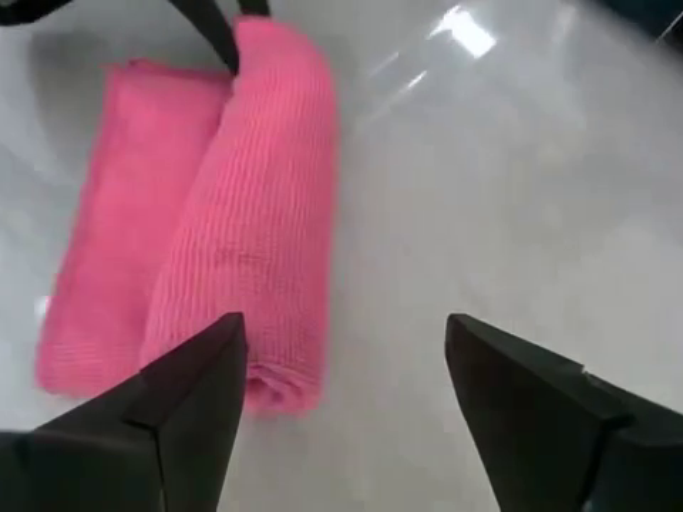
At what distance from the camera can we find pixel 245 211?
0.144m

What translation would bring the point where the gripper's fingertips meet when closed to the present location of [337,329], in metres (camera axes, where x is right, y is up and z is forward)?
(-0.004, -0.006, 0.054)

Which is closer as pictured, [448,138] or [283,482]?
[283,482]

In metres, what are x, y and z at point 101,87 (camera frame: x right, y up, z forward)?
(-0.105, 0.074, 0.195)

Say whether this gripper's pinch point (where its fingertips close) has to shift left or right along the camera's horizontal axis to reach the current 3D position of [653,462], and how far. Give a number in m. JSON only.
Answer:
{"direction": "right", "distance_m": 0.033}

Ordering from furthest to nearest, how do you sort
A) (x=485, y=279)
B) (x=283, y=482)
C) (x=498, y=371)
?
(x=485, y=279) → (x=283, y=482) → (x=498, y=371)

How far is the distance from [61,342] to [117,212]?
0.052 meters

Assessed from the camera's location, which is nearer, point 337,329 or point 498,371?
point 498,371

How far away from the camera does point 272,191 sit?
15.0 centimetres

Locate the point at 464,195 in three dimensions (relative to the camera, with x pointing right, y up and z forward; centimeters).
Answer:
(5.1, 2.5, 19.5)

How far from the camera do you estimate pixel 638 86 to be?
0.762 feet

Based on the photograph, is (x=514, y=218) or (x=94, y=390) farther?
(x=514, y=218)

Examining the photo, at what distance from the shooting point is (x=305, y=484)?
140mm

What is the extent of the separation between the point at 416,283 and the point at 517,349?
3.52 inches

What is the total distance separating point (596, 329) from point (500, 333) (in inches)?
4.06

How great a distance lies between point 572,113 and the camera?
0.725ft

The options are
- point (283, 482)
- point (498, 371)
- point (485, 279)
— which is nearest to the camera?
point (498, 371)

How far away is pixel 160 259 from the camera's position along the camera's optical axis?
0.539 feet

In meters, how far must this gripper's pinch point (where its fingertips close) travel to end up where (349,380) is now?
0.051

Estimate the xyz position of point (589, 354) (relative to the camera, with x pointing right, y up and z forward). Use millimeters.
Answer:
(89, -36, 171)

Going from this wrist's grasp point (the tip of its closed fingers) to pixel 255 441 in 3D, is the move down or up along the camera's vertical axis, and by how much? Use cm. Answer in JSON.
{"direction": "down", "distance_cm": 3.9}

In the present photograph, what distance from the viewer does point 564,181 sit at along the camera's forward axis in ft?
0.668

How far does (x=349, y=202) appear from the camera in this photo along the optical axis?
0.187 m

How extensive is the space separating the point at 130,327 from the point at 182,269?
3.5 centimetres

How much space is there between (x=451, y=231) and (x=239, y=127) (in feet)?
0.299

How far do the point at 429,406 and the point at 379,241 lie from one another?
6.3 centimetres

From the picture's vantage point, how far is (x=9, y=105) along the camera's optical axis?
0.183 meters
